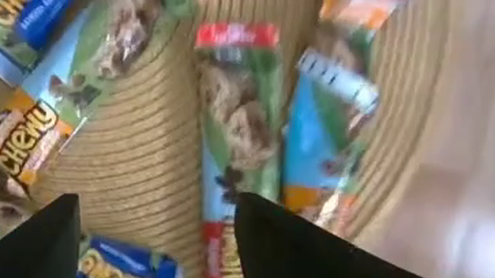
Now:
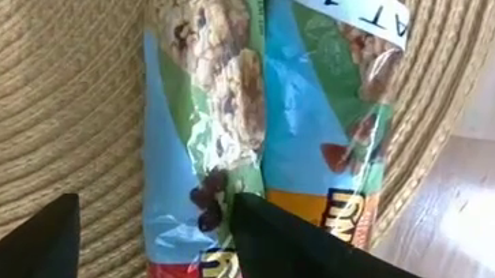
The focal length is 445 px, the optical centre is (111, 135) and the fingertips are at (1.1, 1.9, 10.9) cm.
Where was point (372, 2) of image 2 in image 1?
[360, 84]
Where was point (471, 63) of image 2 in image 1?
[429, 119]
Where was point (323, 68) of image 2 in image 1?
[326, 118]
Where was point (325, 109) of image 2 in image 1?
[323, 141]
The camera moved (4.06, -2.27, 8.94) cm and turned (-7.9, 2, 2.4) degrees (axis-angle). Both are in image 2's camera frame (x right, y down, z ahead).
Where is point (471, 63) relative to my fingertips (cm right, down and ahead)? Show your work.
Same point in image 1: (429, 119)
Lens distortion: small
With the camera's turn undone = (429, 119) rotated by (7.9, -2, -2.4) degrees = (409, 45)
Disparity in x = 409 − 471 = -62 px
Pixels from centre = 409 − 111 = 298 px
Depth = (focal length × move right − pixels from centre × move ahead) / disparity = (445 × 4.06 − 298 × 8.94) / (-62) = (1806.7 − 2664.12) / (-62) = -857.42 / (-62) = 13.8 cm
Right of the camera ≈ 11.4 cm
Down from the camera ≈ -2.3 cm
Offset = (right, down, depth) − fingertips = (11.4, -2.3, 13.8) − (1.1, 1.9, 10.9) = (10.3, -4.2, 2.9) cm
Between the fingers? no
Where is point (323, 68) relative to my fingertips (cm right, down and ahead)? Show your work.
Same point in image 1: (326, 118)
Lens distortion: too large to triangulate
Depth by eye ≈ 10.7 cm
Right of the camera = (x − centre x) × depth / focal length = (323 − 111) × 10.7 / 445 = 5.1 cm
Down from the camera = (y − centre y) × depth / focal length = (68 − 135) × 10.7 / 445 = -1.6 cm
Offset = (right, down, depth) − fingertips = (5.1, -1.6, 10.7) − (1.1, 1.9, 10.9) = (4.0, -3.5, -0.2) cm
Between the fingers? no
